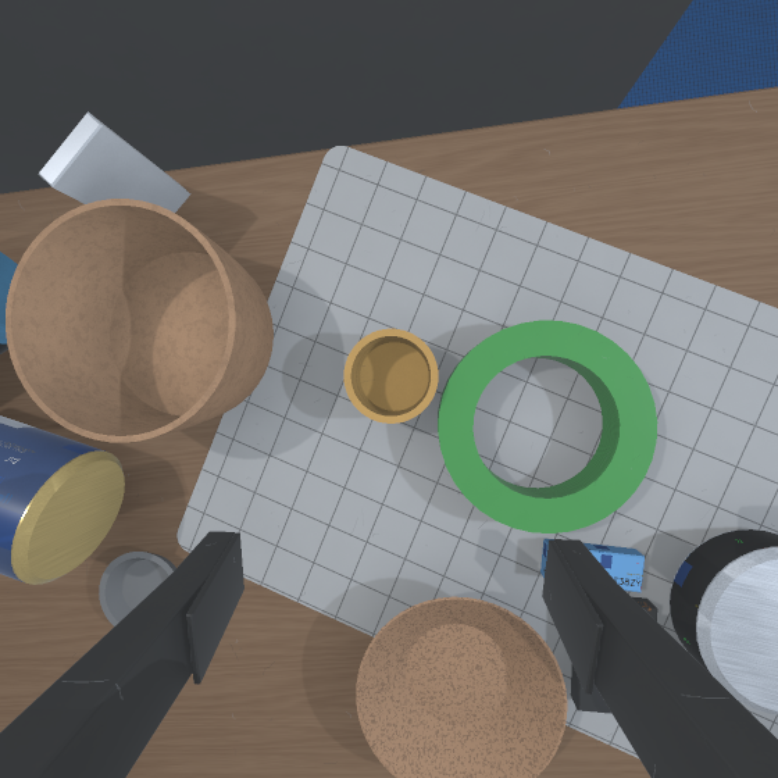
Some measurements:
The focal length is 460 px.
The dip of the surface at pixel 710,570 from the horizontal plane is 89 deg.
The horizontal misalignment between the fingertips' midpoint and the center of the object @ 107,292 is 159 millimeters.
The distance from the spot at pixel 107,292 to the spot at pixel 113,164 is 79 millimeters.
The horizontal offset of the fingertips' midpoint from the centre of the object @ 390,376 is 56 millimeters.
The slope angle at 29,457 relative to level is 58 deg.
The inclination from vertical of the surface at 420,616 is 48 deg.
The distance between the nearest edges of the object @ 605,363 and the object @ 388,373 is 5 millimeters.
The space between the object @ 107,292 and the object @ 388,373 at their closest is 49 millimeters.
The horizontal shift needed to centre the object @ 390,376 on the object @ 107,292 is 130 millimeters.
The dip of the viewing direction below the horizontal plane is 85 deg.
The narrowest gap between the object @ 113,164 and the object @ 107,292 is 7 millimeters.
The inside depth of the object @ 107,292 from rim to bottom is 63 millimeters.
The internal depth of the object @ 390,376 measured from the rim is 26 millimeters.
